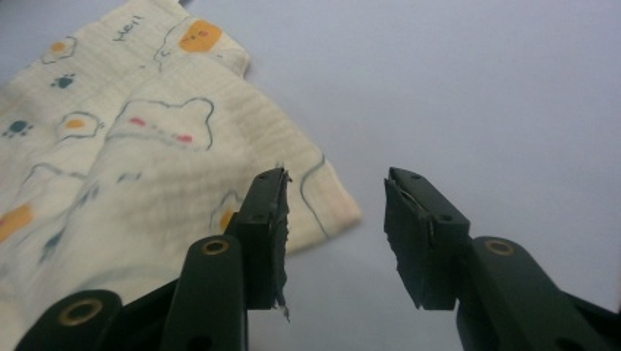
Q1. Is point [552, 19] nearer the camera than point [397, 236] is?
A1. no

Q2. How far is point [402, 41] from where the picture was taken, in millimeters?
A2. 215 millimetres

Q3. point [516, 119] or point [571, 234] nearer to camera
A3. point [571, 234]

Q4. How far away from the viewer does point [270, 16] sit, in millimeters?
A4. 238 millimetres

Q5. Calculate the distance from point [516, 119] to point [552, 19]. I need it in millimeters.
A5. 93 millimetres

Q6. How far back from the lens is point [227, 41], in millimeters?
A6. 228 millimetres

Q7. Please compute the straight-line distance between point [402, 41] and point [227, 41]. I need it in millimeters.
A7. 122 millimetres

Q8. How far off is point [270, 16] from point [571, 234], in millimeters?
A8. 230 millimetres

